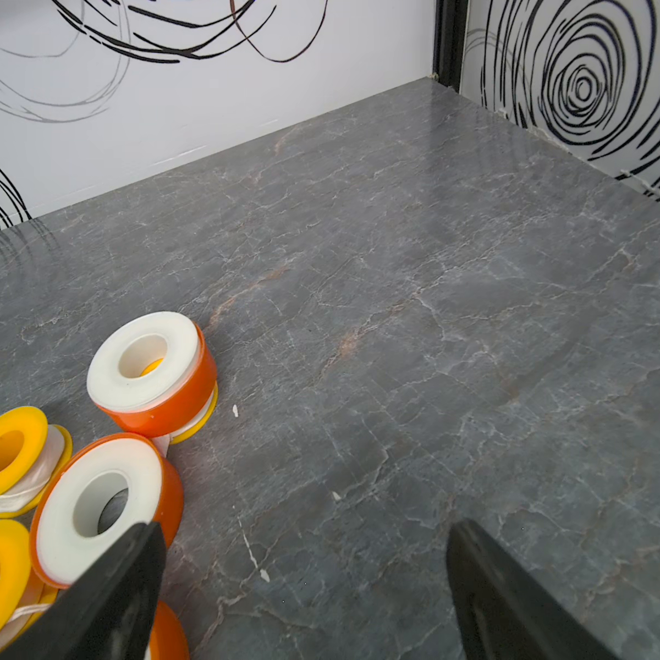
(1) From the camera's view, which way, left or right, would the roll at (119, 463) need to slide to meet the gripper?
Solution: Right.
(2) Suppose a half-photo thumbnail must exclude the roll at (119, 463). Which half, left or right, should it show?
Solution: Right.
